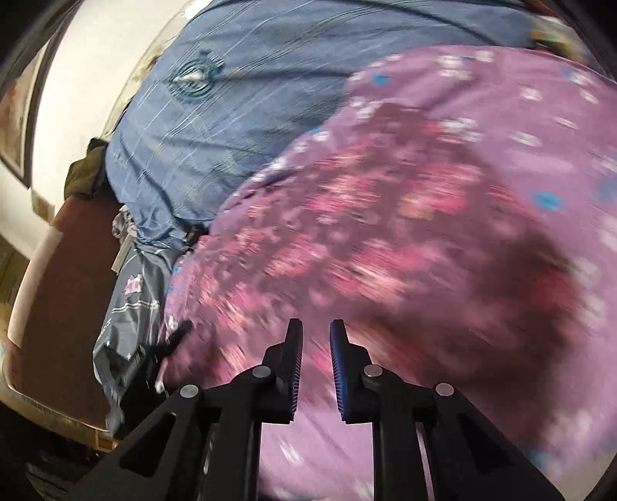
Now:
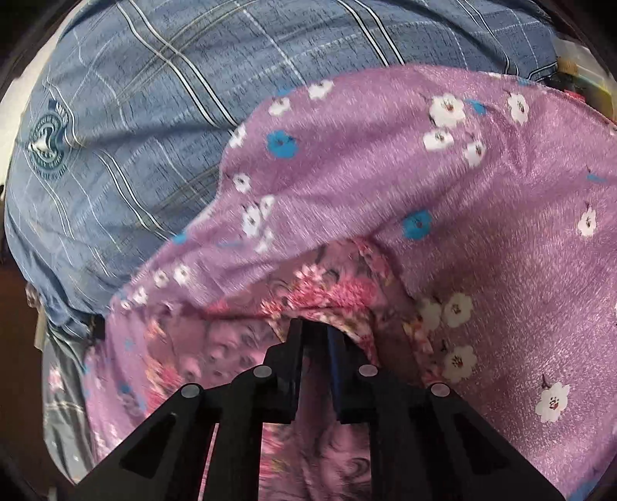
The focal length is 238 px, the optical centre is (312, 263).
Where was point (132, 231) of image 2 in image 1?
[269, 135]
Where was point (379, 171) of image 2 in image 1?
[424, 87]
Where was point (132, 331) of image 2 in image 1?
[255, 200]
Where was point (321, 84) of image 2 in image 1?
[394, 56]
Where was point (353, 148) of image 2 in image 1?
[412, 81]
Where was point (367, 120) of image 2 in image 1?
[416, 69]
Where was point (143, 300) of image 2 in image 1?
[279, 167]
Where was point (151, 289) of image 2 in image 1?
[288, 158]
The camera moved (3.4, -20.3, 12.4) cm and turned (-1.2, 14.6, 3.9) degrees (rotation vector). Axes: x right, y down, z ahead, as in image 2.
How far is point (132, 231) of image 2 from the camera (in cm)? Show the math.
Same point in image 1: (269, 135)
Lens distortion: too large to triangulate
Estimated depth ≈ 23.6 cm
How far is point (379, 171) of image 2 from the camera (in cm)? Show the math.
Same point in image 1: (424, 87)
Lens distortion: too large to triangulate
Estimated depth ≈ 13.8 cm
